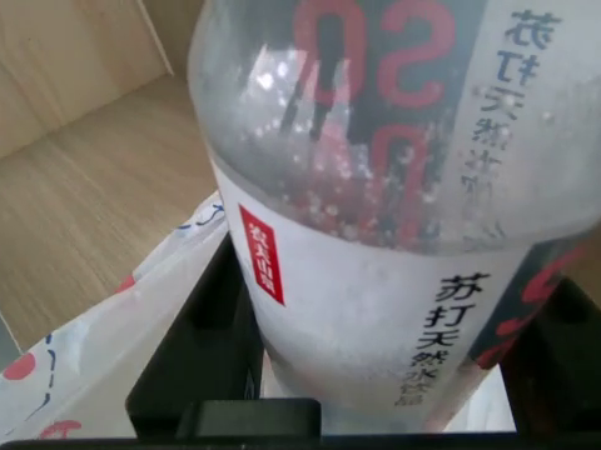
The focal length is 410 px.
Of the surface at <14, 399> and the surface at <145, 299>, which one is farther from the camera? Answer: Between the surface at <145, 299> and the surface at <14, 399>, the object deeper in the scene is the surface at <145, 299>.
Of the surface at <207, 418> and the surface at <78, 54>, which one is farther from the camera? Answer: Between the surface at <78, 54> and the surface at <207, 418>, the object deeper in the scene is the surface at <78, 54>.
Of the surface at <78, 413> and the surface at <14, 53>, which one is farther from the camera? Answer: Between the surface at <14, 53> and the surface at <78, 413>, the object deeper in the scene is the surface at <14, 53>.
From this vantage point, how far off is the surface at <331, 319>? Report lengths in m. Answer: Measured from the camera, the surface at <331, 319> is 0.064 m away.
